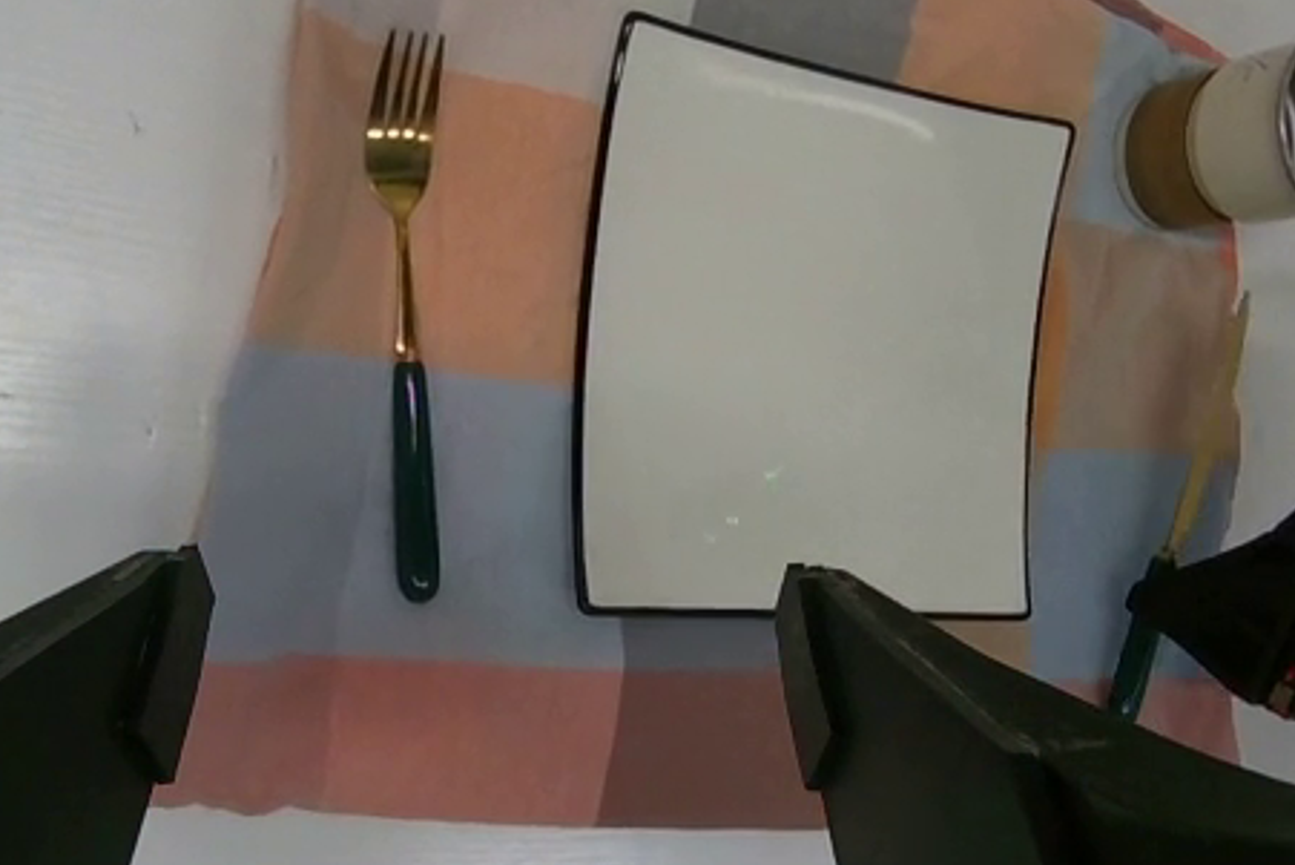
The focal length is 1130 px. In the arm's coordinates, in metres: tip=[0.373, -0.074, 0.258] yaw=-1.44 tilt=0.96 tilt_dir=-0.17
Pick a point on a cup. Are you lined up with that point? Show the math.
Cup: pixel (1264, 130)
Going straight down, the gripper lands at: (234, 517)
Gap right in the picture ≈ 0.387 m
Gap up in the picture ≈ 0.155 m
Picture right, in the arm's axes = (cos(yaw), sin(yaw)) = (cos(-1.44), sin(-1.44)) = (0.130, -0.991)
Picture up, in the arm's axes = (-sin(yaw), cos(yaw)) = (0.991, 0.130)
Move = gap right * picture right + gap up * picture up = 0.387 * (0.130, -0.991) + 0.155 * (0.991, 0.130) = (0.204, -0.363) m
Goal = tip + move = (0.373, -0.074) + (0.204, -0.363) = (0.577, -0.437) m
Length of the move = sqrt(0.204^2 + (-0.363)^2) = 0.416 m
Lined up (within 0.02 m)? 0.416 >= 0.02, so no
